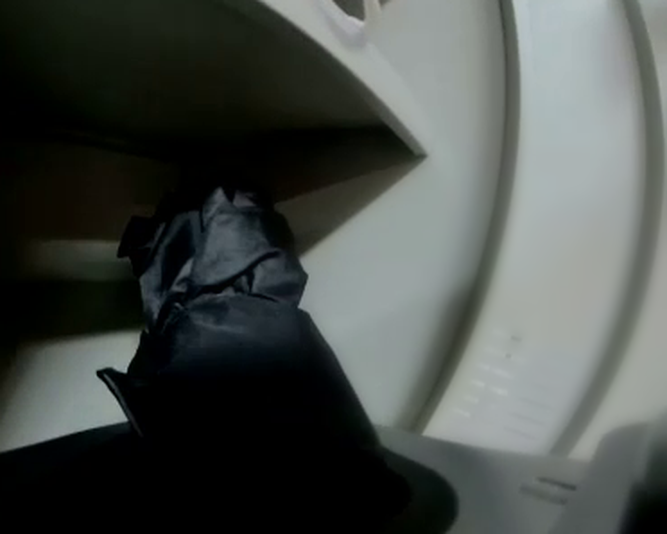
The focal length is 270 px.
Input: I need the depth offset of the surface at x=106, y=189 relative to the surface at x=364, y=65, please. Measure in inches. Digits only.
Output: 6.2
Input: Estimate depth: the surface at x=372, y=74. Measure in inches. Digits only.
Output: 4.4
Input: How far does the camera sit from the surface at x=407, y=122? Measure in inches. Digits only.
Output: 5.7
